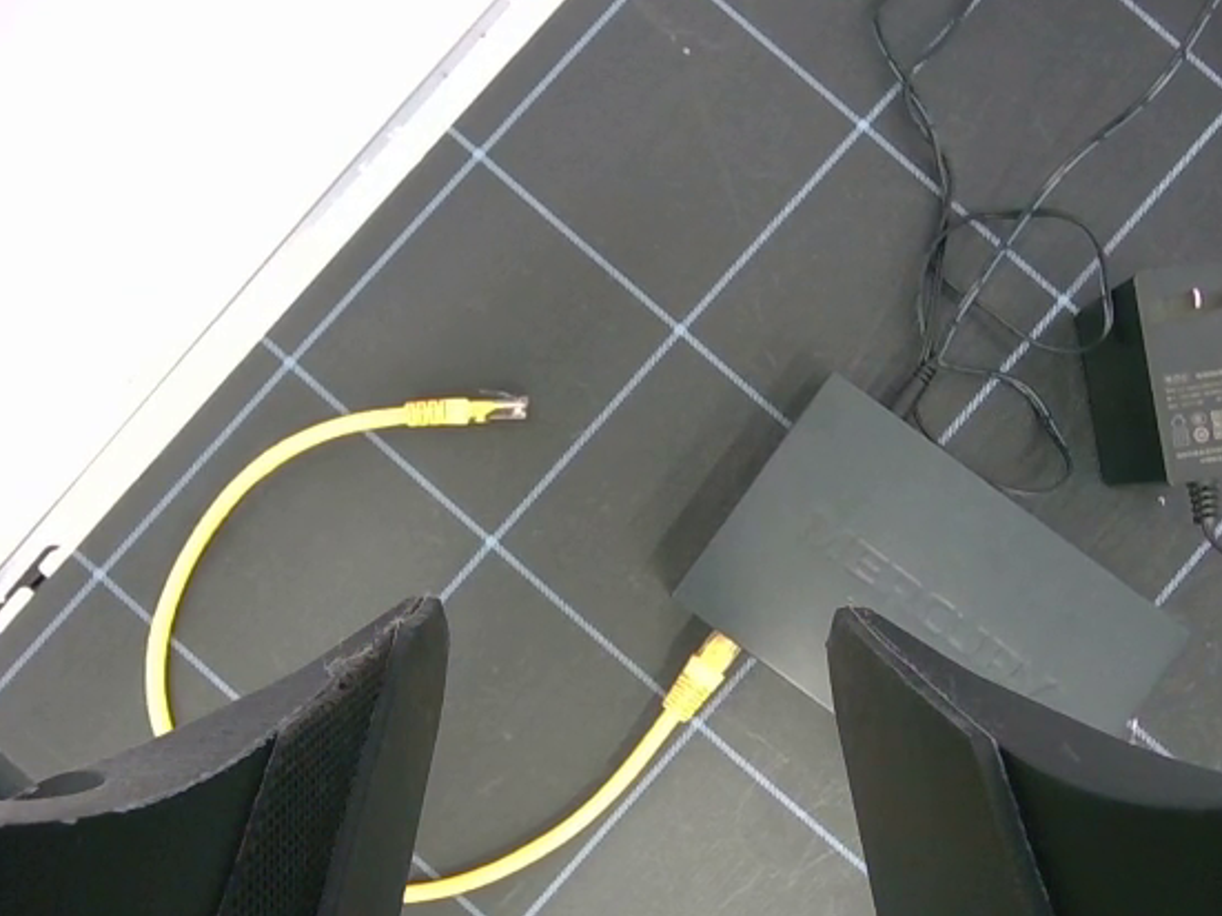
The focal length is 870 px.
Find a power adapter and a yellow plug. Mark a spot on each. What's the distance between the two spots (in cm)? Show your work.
Power adapter: at (1174, 422), depth ≈ 29.2 cm
Yellow plug: at (706, 670), depth ≈ 31.3 cm
Offset across the image ≈ 17.9 cm
Depth offset = 31.3 - 29.2 = 2.1 cm
Straight-line distance = √(offset across the image² + depth offset²) = √(17.9² + 2.1²) = 18.0 cm
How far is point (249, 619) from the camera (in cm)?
32.7
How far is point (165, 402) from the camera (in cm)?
32.9
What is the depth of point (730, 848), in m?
0.327
